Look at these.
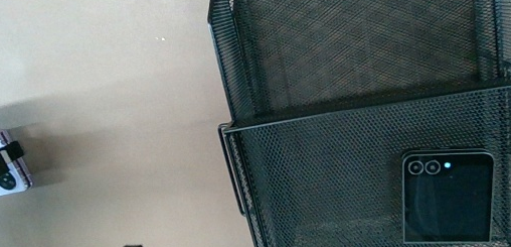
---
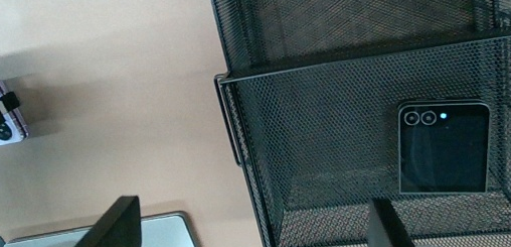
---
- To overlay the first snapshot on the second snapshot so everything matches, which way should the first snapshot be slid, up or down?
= up
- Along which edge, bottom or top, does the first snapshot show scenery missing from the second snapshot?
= top
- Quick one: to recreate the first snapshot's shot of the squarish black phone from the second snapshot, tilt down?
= no
